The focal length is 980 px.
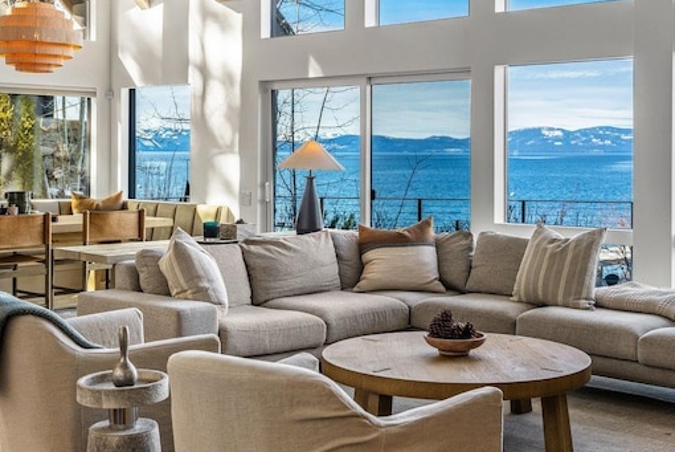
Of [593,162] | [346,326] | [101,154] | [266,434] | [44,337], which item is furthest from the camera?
[101,154]

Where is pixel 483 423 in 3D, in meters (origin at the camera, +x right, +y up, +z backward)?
(0.40, -0.54, -2.68)

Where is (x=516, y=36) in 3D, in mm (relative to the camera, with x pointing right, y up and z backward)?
(1305, 1377, -7144)

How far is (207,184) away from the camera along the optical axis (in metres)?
9.41

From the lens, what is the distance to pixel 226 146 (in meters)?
9.21

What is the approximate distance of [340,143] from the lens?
27.7ft

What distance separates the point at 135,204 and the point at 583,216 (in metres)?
4.59

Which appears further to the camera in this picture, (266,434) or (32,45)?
(32,45)

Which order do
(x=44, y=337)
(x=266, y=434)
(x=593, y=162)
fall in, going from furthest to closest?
(x=593, y=162) > (x=44, y=337) > (x=266, y=434)

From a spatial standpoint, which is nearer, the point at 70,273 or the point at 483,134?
the point at 483,134

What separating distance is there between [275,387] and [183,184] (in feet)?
24.6

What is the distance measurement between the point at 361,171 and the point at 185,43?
2490mm

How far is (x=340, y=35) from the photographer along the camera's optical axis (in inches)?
326

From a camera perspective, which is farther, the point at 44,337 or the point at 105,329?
the point at 105,329

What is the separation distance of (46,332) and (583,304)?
10.8 feet

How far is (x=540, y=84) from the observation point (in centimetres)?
720

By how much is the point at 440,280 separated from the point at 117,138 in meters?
5.10

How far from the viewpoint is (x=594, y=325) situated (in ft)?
17.5

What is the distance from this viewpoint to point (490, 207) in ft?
24.1

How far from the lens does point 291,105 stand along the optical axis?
8851 millimetres

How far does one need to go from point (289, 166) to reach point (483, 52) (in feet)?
5.62

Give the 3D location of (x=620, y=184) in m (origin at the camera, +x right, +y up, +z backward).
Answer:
(1.94, 0.28, -6.78)

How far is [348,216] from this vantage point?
837cm
